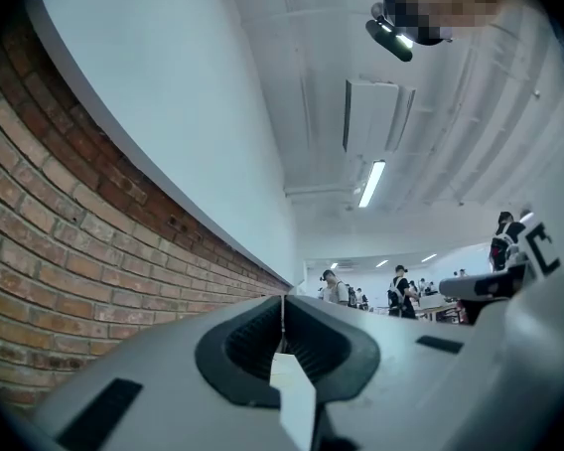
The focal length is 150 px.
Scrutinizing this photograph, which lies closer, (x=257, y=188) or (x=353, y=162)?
(x=257, y=188)

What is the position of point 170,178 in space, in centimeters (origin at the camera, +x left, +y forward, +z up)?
(37.8, 41.8, 15.7)

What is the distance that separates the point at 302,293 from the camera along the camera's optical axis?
148.05 inches

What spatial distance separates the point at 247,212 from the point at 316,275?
157.07 inches

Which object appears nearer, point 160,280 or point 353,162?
point 160,280

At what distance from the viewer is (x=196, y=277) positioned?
0.692 meters

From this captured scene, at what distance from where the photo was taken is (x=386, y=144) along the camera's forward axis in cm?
154.6

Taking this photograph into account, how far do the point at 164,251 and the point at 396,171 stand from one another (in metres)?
3.600

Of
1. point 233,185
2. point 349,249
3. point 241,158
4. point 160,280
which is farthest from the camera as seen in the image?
point 349,249

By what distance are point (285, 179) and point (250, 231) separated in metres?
1.935

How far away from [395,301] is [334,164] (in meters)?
3.029

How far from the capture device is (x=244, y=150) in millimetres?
998

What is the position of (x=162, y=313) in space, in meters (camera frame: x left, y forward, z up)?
(0.485, 0.460, -0.365)

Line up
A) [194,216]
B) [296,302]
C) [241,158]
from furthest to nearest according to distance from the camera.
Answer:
1. [241,158]
2. [194,216]
3. [296,302]

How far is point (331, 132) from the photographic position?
1.898 m

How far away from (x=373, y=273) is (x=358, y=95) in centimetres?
507.1

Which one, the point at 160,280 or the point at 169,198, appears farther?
the point at 169,198

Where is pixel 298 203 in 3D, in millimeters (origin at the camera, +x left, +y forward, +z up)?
(-382, 3408, 520)

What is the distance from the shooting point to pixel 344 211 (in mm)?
3832

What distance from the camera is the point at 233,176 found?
0.858 metres

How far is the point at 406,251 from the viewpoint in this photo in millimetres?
3176

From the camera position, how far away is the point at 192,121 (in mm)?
486

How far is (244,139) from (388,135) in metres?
1.734
